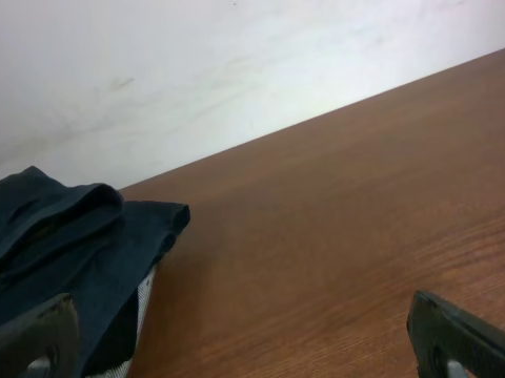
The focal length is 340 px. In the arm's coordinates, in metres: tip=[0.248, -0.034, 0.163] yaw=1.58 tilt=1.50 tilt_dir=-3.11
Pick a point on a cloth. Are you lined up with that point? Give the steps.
Cloth: at (40, 239)
Spot straight below the gripper: below the picture
Gap right in the picture ≈ -0.172 m
Gap up in the picture ≈ 0.135 m
Picture right, in the arm's axes = (cos(yaw), sin(yaw)) = (cos(1.58), sin(1.58)) = (-0.009, 1.000)
Picture up, in the arm's axes = (-sin(yaw), cos(yaw)) = (-1.000, -0.009)
Move = gap right × picture right + gap up × picture up = -0.172 × (-0.009, 1.000) + 0.135 × (-1.000, -0.009) = (-0.133, -0.173) m
Target = tip + move = (0.248, -0.034) + (-0.133, -0.173) = (0.115, -0.207) m
Length of the move = √((-0.133)² + (-0.173)²) = 0.218 m
Lined up (within 0.02 m)? 0.218 ≥ 0.02, so no
